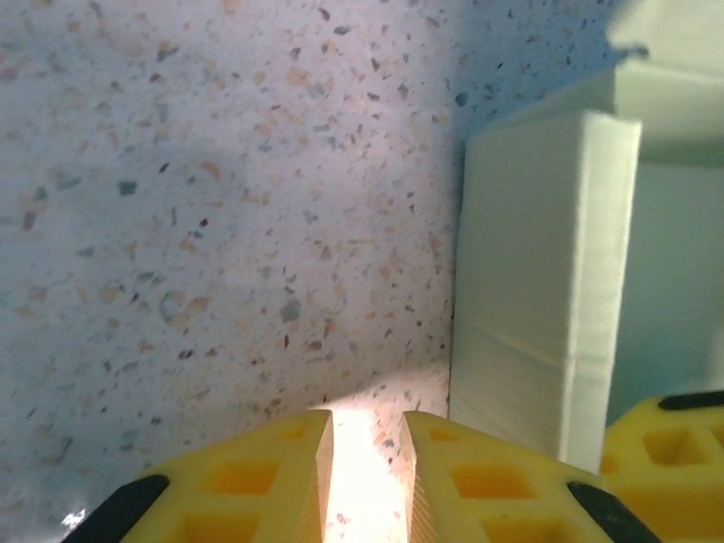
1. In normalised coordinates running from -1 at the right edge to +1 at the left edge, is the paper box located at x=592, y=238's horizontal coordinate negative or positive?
negative
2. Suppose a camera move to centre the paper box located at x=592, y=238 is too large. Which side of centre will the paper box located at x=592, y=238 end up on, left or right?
left
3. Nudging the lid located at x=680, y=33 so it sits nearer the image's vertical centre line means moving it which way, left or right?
left
